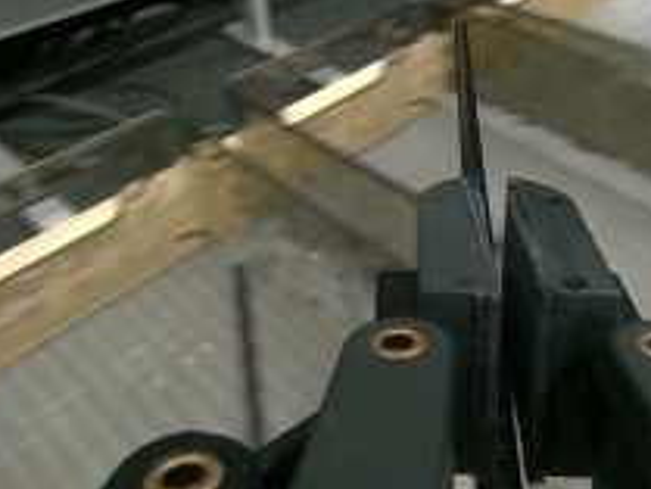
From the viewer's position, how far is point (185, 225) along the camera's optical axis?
1.162 feet

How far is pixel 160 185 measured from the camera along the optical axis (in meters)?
0.335

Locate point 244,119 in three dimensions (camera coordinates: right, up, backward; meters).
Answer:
(-0.038, 0.060, -0.332)

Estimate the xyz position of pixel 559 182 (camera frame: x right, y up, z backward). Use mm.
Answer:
(136, 36, -378)

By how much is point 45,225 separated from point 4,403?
74mm

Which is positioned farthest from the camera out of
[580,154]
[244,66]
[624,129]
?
[244,66]

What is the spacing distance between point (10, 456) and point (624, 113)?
1.074 ft

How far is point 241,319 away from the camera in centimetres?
32.5

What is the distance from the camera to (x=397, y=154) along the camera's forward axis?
16.14 inches

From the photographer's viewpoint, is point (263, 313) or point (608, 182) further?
point (608, 182)

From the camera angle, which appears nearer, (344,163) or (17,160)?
(344,163)

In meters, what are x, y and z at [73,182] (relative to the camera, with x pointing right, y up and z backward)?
(-0.106, 0.028, -0.308)

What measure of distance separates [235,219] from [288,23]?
179.4cm

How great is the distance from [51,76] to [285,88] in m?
1.629

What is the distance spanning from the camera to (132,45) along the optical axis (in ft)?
6.280

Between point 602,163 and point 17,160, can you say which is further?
point 17,160

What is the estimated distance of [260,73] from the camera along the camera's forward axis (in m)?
0.352

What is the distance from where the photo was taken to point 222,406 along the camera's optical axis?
0.293 meters

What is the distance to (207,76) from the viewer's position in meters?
1.778

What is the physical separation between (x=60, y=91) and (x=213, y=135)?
1.599 meters

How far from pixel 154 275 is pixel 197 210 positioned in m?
0.038

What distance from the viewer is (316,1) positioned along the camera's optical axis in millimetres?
2120

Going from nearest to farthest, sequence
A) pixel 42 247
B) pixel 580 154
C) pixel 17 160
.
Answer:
pixel 42 247, pixel 580 154, pixel 17 160
